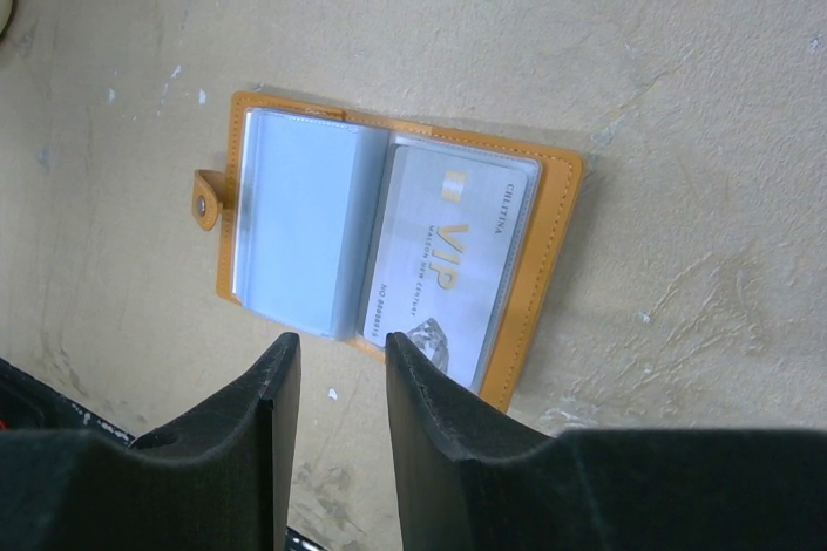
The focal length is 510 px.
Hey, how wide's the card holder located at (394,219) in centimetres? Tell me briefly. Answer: Somewhere near 9.7 centimetres.
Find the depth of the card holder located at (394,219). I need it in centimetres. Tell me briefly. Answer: Estimated at 20.7 centimetres.
